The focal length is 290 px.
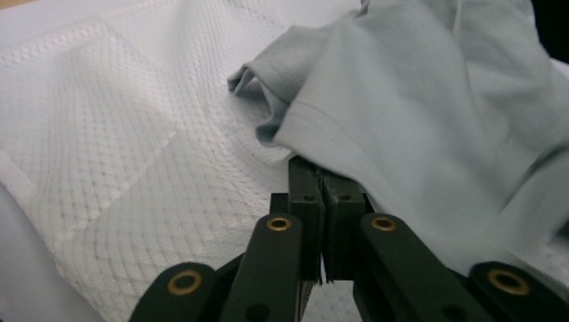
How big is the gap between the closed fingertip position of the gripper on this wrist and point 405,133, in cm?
4.8

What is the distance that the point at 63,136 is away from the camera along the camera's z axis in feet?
0.604

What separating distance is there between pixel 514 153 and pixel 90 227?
23.6 centimetres

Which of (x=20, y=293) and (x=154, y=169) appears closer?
(x=20, y=293)

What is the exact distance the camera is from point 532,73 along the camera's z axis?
16.9 cm

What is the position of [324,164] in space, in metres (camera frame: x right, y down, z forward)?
(0.012, 0.001, 0.092)

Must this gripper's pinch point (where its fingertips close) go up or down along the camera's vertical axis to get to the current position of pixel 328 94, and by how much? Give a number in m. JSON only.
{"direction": "up", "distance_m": 0.032}

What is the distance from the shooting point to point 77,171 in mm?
169

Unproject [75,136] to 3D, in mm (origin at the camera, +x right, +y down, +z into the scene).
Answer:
(-133, -16, 185)

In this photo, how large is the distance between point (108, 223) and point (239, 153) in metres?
0.082

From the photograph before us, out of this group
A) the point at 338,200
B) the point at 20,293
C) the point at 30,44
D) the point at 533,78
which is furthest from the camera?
the point at 30,44

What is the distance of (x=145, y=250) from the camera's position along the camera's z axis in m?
0.147

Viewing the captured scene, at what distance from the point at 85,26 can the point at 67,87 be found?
0.086 m

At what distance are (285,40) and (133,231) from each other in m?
0.138

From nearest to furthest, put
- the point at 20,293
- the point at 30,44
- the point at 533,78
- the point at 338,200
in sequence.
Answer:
the point at 338,200
the point at 20,293
the point at 533,78
the point at 30,44

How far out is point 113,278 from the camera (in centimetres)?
13.8

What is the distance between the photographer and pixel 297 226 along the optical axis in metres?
0.069

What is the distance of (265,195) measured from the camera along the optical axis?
0.561ft

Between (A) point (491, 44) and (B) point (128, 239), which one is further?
(A) point (491, 44)

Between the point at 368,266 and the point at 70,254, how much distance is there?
149 millimetres

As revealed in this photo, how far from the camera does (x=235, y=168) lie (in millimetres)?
181

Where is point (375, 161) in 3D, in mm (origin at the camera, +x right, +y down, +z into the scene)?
(32, 0, 102)

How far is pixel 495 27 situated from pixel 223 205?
19.4cm

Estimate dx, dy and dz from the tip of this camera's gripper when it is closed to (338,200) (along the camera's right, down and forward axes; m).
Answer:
(0.004, 0.003, -0.038)

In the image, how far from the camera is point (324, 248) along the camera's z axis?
3.24 inches

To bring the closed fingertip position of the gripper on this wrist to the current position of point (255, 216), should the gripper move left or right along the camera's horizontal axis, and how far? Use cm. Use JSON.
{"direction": "left", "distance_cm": 2.6}

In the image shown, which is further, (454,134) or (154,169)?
(154,169)
